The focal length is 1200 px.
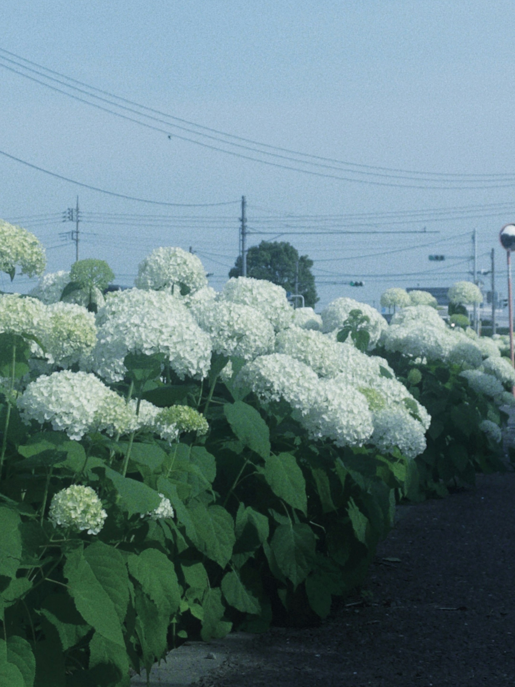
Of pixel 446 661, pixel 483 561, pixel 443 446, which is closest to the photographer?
pixel 446 661

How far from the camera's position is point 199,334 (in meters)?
4.52

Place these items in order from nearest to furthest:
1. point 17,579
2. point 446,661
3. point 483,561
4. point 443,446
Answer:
point 17,579, point 446,661, point 483,561, point 443,446

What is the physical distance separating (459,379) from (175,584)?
23.2 ft

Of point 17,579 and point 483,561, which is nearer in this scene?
point 17,579

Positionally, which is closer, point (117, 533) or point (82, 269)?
point (117, 533)

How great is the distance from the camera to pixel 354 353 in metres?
6.20

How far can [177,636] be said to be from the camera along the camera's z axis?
525cm

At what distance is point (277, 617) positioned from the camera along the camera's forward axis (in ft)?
18.8

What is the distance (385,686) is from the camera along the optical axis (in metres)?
4.72

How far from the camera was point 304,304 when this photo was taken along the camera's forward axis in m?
12.1

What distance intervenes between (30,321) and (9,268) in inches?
19.6

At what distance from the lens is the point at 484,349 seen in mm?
11348

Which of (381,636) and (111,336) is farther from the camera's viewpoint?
(381,636)

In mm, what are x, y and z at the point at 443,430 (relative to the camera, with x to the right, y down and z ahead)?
(1561, 735, 10027)

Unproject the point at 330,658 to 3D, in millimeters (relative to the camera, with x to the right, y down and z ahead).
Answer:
(312, 1345, 5141)

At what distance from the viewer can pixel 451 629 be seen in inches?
222

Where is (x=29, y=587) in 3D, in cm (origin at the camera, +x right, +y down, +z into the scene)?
(-66, 70, 349)

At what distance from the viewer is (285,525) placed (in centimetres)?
515

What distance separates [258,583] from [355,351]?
1.47 meters

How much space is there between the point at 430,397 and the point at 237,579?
5.02 metres

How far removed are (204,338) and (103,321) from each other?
0.42m

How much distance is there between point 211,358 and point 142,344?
0.92 metres
